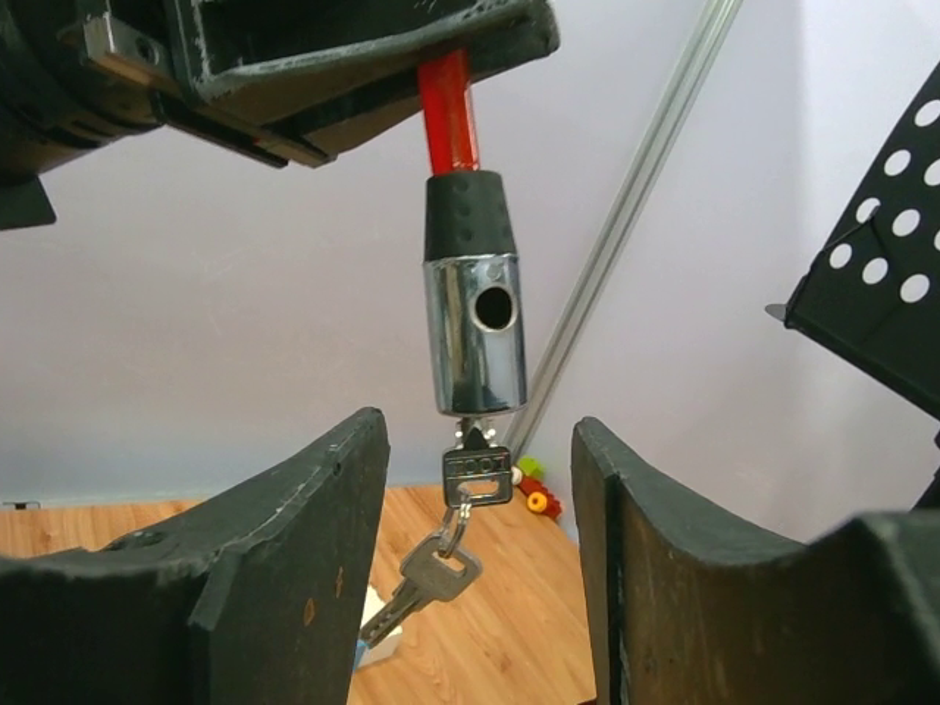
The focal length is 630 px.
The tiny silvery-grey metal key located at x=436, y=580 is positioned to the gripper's left.
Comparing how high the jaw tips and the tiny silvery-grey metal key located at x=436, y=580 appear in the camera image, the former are higher.
